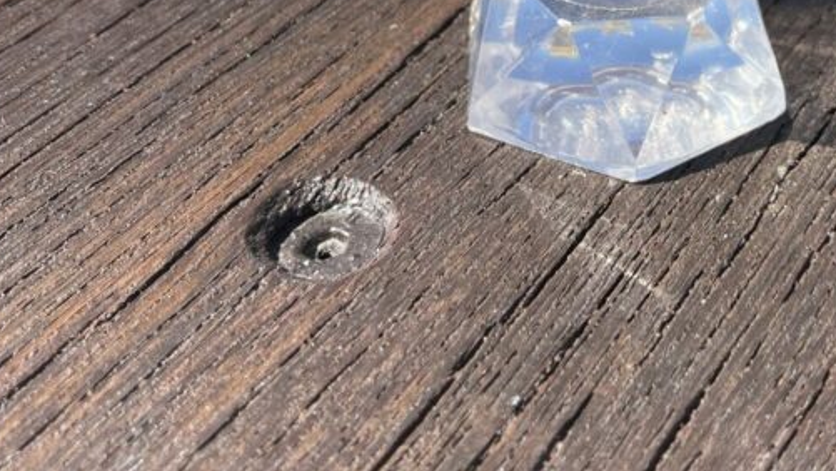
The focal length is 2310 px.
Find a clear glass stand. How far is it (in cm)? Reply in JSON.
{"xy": [621, 74], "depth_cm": 18.2}
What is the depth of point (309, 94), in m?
0.184
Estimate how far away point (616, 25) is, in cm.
18.4
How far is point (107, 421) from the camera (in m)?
0.155
